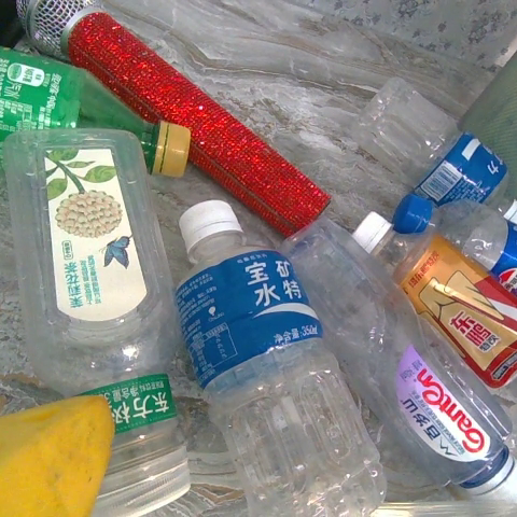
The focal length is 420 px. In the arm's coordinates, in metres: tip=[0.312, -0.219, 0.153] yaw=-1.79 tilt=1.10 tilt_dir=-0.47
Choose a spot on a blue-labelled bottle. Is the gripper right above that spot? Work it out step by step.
Blue-labelled bottle: pixel (284, 411)
Spot straight below the gripper: (194, 483)
Error right in the image ≈ 0.023 m
Error up in the image ≈ 0.022 m
Image right, in the arm's axes = (cos(yaw), sin(yaw)) = (cos(-1.79), sin(-1.79)) = (-0.217, -0.976)
Image up, in the arm's axes = (-sin(yaw), cos(yaw)) = (0.976, -0.217)
Move = error right × image right + error up × image up = 0.023 × (-0.217, -0.976) + 0.022 × (0.976, -0.217) = (0.016, -0.027) m
Target = tip + move = (0.312, -0.219) + (0.016, -0.027) = (0.328, -0.246) m
Length of the move = √(0.016² + (-0.027)²) = 0.031 m
Lined up (within 0.02 m)? 0.031 ≥ 0.02, so no
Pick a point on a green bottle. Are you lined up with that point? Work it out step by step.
Green bottle: pixel (16, 92)
Spot straight below the gripper: (194, 483)
Error right in the image ≈ -0.117 m
Error up in the image ≈ 0.144 m
Image right, in the arm's axes = (cos(yaw), sin(yaw)) = (cos(-1.79), sin(-1.79)) = (-0.217, -0.976)
Image up, in the arm's axes = (-sin(yaw), cos(yaw)) = (0.976, -0.217)
Move = error right × image right + error up × image up = -0.117 × (-0.217, -0.976) + 0.144 × (0.976, -0.217) = (0.166, 0.083) m
Target = tip + move = (0.312, -0.219) + (0.166, 0.083) = (0.478, -0.136) m
Length of the move = √(0.166² + 0.083²) = 0.186 m
Lined up (within 0.02 m)? 0.186 ≥ 0.02, so no
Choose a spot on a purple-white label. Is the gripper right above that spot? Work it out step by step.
Purple-white label: pixel (441, 420)
Spot straight below the gripper: (194, 483)
Error right in the image ≈ 0.106 m
Error up in the image ≈ 0.028 m
Image right, in the arm's axes = (cos(yaw), sin(yaw)) = (cos(-1.79), sin(-1.79)) = (-0.217, -0.976)
Image up, in the arm's axes = (-sin(yaw), cos(yaw)) = (0.976, -0.217)
Move = error right × image right + error up × image up = 0.106 × (-0.217, -0.976) + 0.028 × (0.976, -0.217) = (0.004, -0.110) m
Target = tip + move = (0.312, -0.219) + (0.004, -0.110) = (0.316, -0.329) m
Length of the move = √(0.004² + (-0.110)²) = 0.110 m
Lined up (within 0.02 m)? 0.110 ≥ 0.02, so no
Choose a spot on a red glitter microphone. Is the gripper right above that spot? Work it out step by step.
Red glitter microphone: pixel (71, 29)
Spot straight below the gripper: (194, 483)
Error right in the image ≈ -0.121 m
Error up in the image ≈ 0.229 m
Image right, in the arm's axes = (cos(yaw), sin(yaw)) = (cos(-1.79), sin(-1.79)) = (-0.217, -0.976)
Image up, in the arm's axes = (-sin(yaw), cos(yaw)) = (0.976, -0.217)
Move = error right × image right + error up × image up = -0.121 × (-0.217, -0.976) + 0.229 × (0.976, -0.217) = (0.250, 0.068) m
Target = tip + move = (0.312, -0.219) + (0.250, 0.068) = (0.562, -0.151) m
Length of the move = √(0.250² + 0.068²) = 0.259 m
Lined up (within 0.02 m)? 0.259 ≥ 0.02, so no
